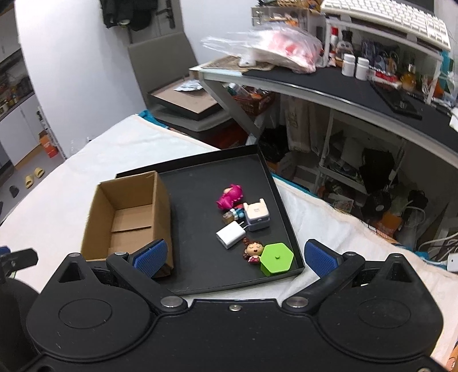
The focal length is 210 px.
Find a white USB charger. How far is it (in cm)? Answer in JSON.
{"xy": [230, 235], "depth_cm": 39.0}
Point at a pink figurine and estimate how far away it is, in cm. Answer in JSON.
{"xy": [229, 196], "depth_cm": 44.2}
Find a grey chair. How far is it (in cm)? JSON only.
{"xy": [163, 57], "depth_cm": 90.1}
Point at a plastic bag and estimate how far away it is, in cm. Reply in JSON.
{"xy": [266, 48], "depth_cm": 40.8}
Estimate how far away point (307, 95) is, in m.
0.370
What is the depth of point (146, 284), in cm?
6.4
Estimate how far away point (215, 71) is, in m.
0.478
